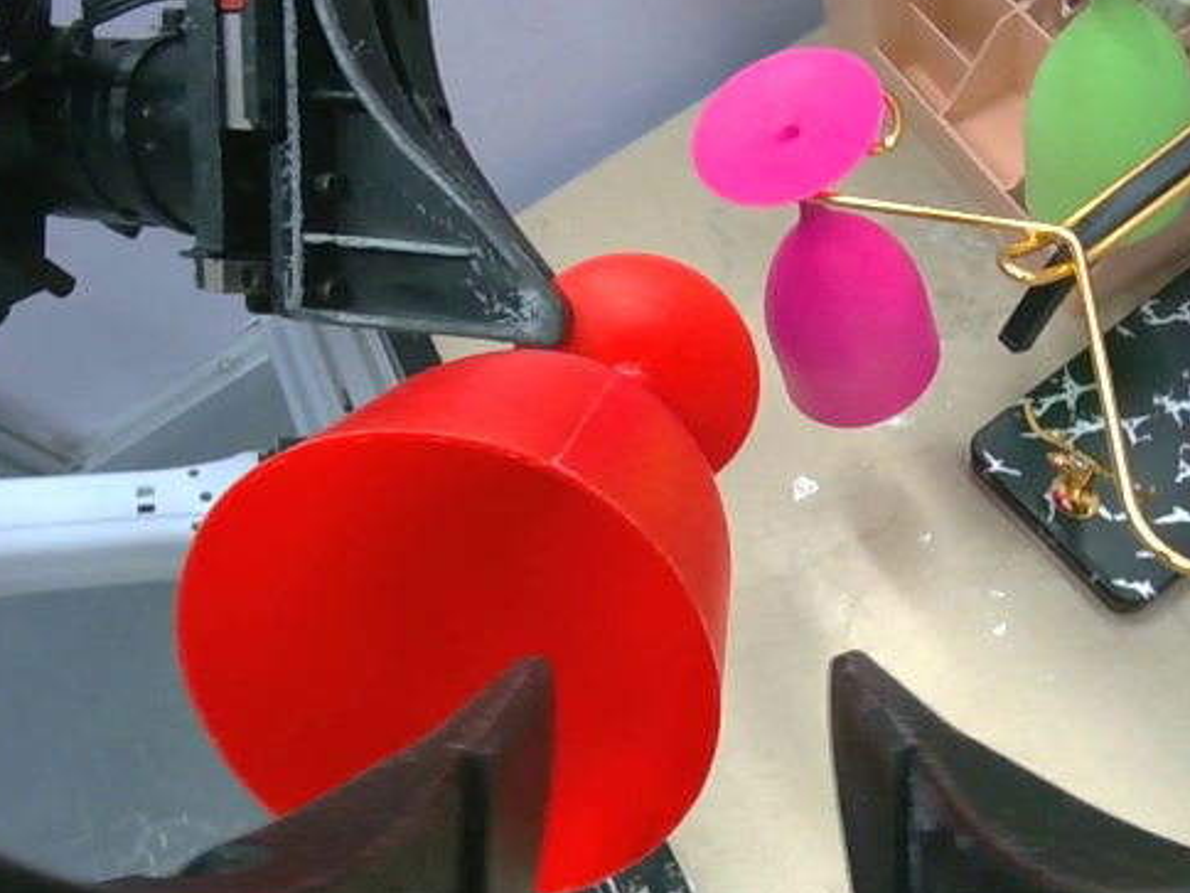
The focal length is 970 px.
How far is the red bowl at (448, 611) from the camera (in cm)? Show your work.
Real size ~ 7.6 cm
Opposite edges: (207, 514), (720, 676)
Size in the image = sqrt((720 - 207)**2 + (676 - 514)**2) = 538 px
Distance = focal length * real size / size in the image = 970 * 7.6 / 538 = 13.7 cm
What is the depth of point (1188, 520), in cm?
53.3
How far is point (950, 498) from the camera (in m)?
0.595
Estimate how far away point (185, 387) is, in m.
0.799
